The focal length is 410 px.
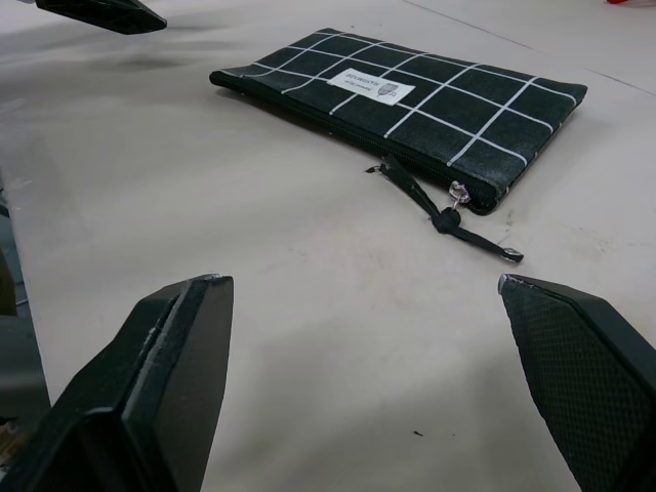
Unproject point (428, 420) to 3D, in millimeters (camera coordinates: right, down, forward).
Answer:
(33, 54, 123)

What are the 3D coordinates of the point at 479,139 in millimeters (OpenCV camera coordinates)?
(82, -55, 209)

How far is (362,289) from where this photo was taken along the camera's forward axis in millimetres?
162

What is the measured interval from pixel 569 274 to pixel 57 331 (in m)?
0.204

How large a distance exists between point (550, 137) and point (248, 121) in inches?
7.33

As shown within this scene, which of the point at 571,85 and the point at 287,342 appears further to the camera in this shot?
the point at 571,85

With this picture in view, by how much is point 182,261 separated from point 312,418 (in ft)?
0.298

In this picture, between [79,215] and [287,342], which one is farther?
[79,215]

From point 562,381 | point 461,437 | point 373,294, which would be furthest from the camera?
point 373,294

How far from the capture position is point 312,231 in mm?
186

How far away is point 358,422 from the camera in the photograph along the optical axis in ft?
0.408

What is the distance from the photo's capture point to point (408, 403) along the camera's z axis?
128 millimetres

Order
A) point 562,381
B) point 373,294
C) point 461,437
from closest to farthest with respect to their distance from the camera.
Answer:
point 562,381
point 461,437
point 373,294

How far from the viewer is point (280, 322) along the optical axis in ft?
0.496

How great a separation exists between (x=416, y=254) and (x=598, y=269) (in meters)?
0.074

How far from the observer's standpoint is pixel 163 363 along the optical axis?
60 mm

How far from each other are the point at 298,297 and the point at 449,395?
0.065 meters

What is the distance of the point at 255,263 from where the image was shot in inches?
6.83

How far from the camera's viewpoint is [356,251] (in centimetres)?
17.6

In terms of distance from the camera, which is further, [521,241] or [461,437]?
[521,241]

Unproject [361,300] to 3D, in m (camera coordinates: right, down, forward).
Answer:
(0.015, 0.022, 0.158)

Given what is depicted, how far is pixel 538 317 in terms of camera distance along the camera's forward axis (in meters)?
0.085

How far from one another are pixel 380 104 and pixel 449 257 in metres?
0.115
